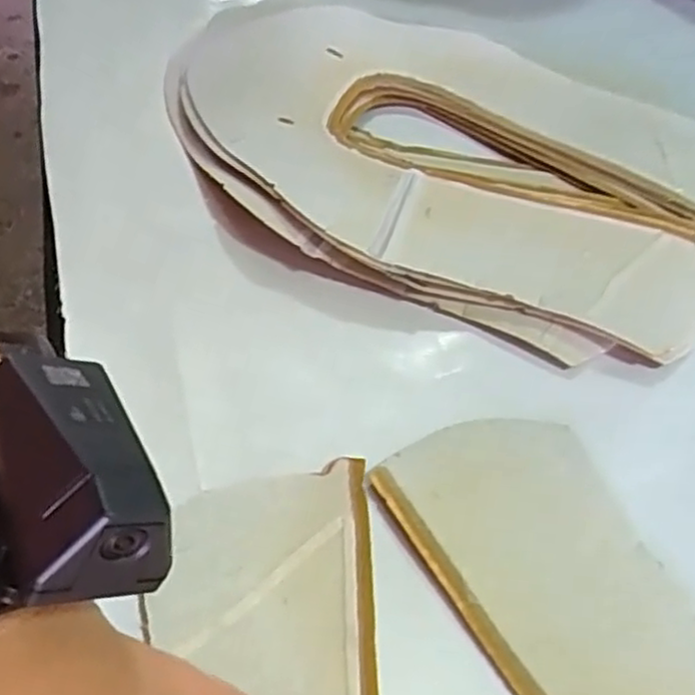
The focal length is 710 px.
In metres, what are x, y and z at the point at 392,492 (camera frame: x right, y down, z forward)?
(0.016, 0.053, 0.263)

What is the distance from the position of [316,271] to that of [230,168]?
75 mm

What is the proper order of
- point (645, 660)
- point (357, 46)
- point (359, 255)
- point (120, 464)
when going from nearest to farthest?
1. point (120, 464)
2. point (645, 660)
3. point (359, 255)
4. point (357, 46)

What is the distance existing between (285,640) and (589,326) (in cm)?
17.9

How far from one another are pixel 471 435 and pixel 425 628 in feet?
0.257

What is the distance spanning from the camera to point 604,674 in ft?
0.768

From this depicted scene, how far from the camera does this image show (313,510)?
25.8 cm

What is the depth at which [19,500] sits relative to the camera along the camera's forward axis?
164mm

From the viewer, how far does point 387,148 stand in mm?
385

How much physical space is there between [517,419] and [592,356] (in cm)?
4.9

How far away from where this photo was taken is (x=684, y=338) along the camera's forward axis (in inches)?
12.60

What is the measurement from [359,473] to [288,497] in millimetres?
27

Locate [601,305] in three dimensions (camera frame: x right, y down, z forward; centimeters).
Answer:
(11.1, -1.8, 31.7)

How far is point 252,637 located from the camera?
233 millimetres

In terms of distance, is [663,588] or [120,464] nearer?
[120,464]

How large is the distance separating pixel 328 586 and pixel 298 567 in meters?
0.012

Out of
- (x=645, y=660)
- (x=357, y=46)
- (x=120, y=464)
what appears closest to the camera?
(x=120, y=464)

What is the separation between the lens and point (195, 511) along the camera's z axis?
0.256m

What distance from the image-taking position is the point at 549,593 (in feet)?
0.808

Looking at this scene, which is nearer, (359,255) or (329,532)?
(329,532)

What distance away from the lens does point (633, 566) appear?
0.256 m

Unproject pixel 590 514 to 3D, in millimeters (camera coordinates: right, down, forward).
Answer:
(88, 61, 264)

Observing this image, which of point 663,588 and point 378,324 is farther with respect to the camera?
point 378,324
